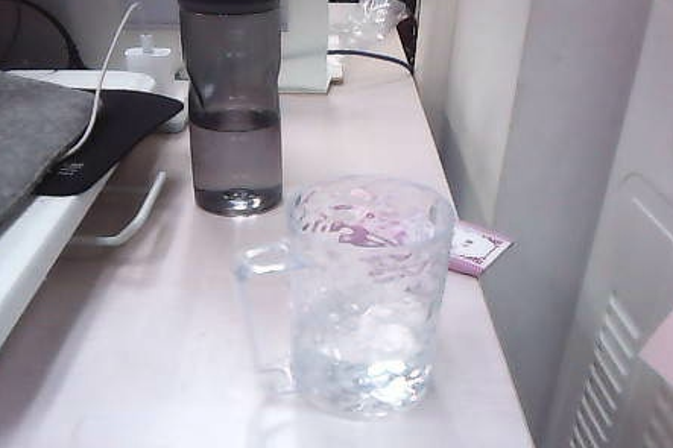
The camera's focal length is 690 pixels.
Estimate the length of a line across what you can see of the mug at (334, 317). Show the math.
True span ≈ 11.6 cm
Edges: (322, 408), (355, 176)
Span in the image = √((355 − 322)² + (408 − 176)²) = 234 px
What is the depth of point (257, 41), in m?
0.473
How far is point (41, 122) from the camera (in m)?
0.483
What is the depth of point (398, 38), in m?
1.032
